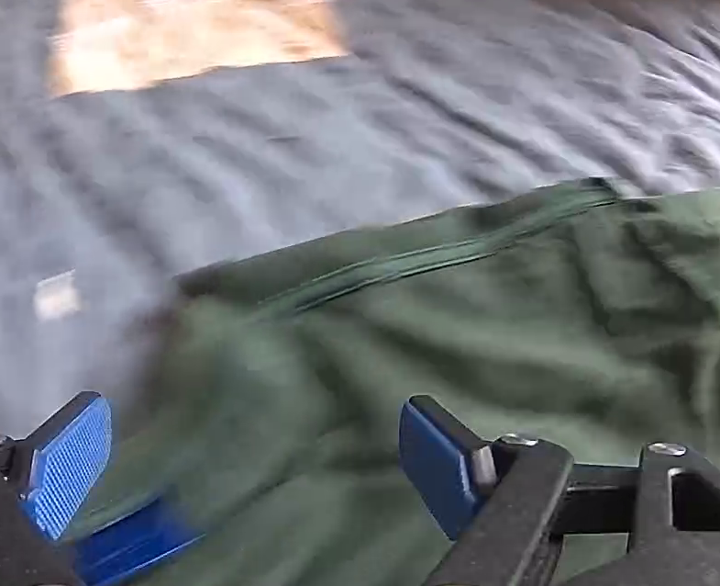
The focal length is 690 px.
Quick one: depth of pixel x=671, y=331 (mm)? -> 265 mm
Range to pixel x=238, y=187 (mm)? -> 335 mm
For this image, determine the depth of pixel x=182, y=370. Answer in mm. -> 265 mm
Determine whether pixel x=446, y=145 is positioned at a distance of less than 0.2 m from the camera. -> No
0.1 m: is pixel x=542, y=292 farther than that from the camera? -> Yes
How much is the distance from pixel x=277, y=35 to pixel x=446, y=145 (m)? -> 0.146 m
